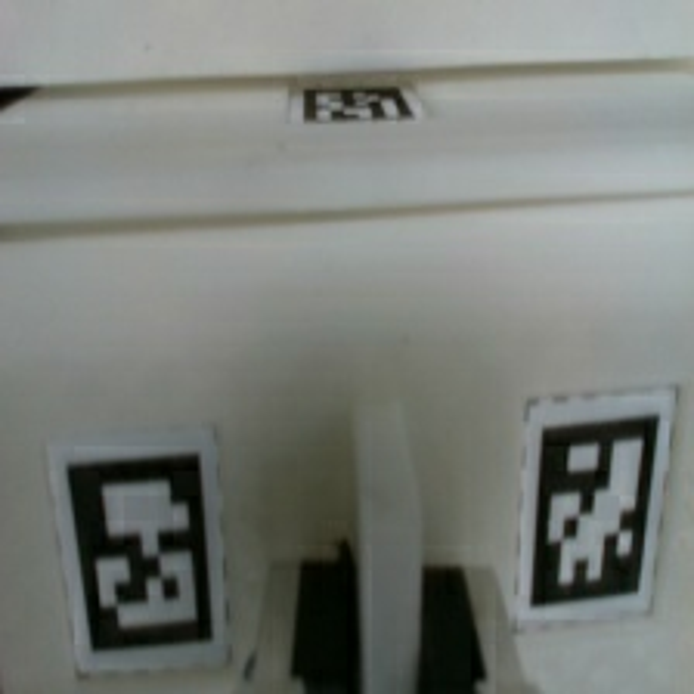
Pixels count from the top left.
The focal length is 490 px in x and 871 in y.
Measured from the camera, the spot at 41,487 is 7cm away.
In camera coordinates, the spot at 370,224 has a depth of 7cm.
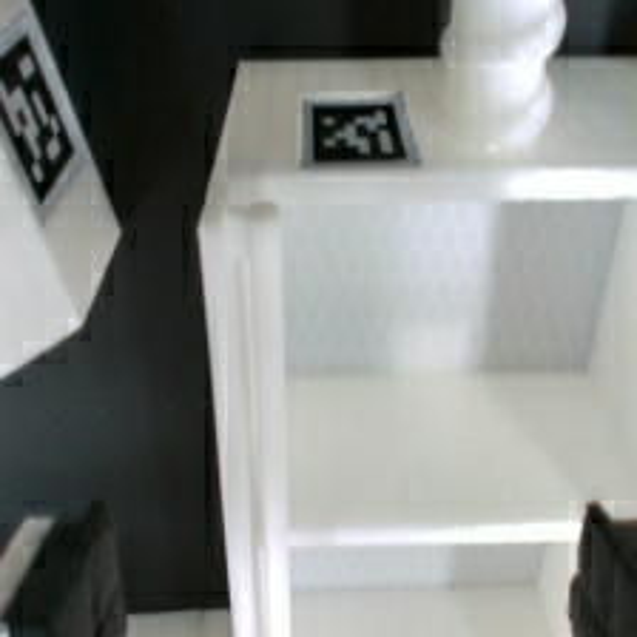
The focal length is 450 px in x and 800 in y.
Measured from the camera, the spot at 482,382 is 16cm away.
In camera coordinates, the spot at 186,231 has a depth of 14cm.
